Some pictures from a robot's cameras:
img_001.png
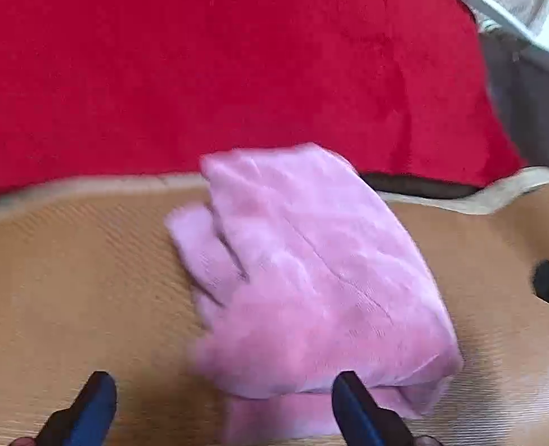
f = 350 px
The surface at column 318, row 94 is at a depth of 0.590 m.
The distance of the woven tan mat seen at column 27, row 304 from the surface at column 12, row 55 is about 0.505 m.
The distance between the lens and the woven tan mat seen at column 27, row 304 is 0.281 m.
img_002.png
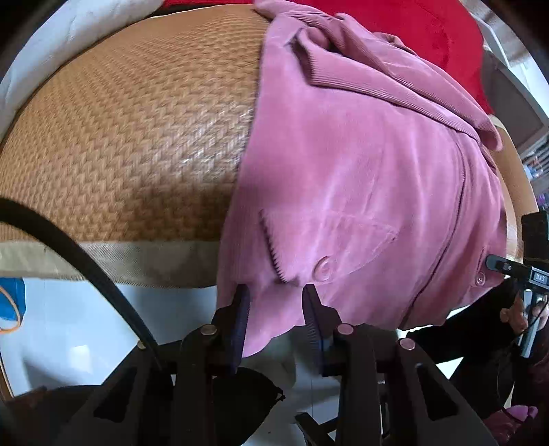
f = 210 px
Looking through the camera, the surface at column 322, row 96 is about 0.154 m away.
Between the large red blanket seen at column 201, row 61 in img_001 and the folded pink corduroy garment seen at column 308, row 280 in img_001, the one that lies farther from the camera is the large red blanket.
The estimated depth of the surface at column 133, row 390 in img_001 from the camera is 0.233 m.
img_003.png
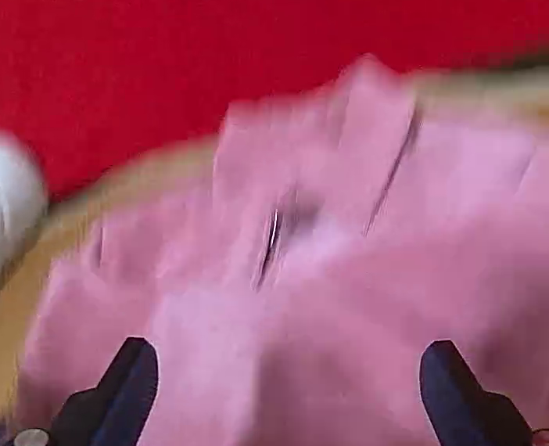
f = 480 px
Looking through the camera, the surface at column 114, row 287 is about 0.372 m away.
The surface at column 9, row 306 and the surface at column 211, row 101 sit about 0.360 m from each other.
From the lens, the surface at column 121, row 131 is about 0.573 m away.
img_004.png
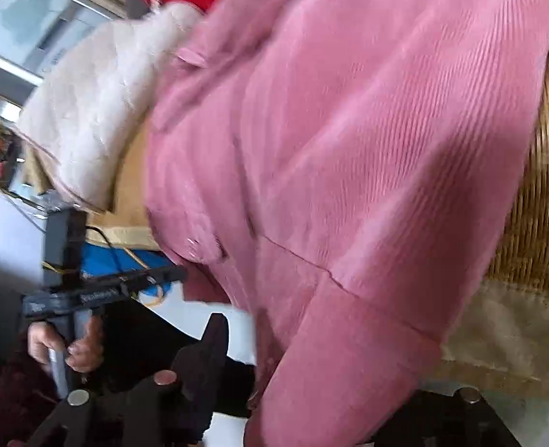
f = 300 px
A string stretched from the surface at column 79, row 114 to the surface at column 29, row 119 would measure 0.215 m.
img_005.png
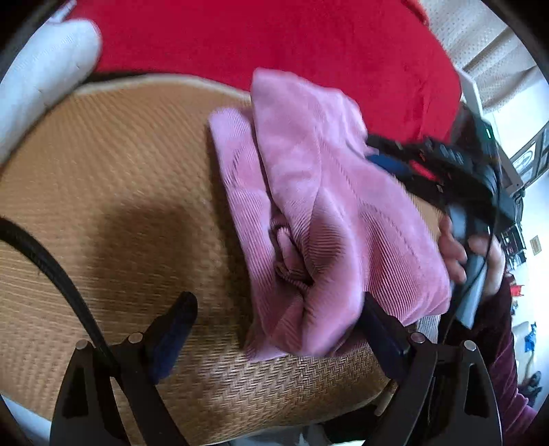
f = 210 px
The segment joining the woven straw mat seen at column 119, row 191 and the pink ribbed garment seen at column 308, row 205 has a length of 0.135 m.
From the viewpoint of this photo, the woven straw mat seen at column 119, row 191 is 0.124 m away.
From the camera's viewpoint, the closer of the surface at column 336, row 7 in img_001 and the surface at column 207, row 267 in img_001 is the surface at column 207, row 267 in img_001.
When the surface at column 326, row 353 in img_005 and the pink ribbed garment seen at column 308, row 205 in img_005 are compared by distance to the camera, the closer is the surface at column 326, row 353 in img_005.
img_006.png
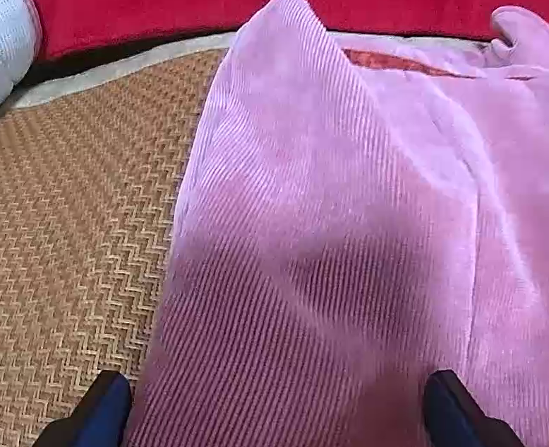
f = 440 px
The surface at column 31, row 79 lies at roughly 0.394 m from the camera.
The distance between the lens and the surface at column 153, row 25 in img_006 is 0.393 m.
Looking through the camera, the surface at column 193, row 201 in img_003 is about 0.418 m away.
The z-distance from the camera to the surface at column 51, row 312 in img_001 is 0.279 m.
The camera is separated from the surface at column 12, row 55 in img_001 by 0.459 m.
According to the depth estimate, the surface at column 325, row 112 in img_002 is 0.156 m from the camera.
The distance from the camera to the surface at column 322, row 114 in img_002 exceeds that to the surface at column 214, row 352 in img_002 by 0.092 m.
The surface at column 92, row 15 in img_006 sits 0.397 m from the camera.
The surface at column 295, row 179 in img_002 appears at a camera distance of 0.109 m.
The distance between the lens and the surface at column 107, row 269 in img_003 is 0.392 m.
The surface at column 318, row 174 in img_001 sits 0.354 m from the camera.
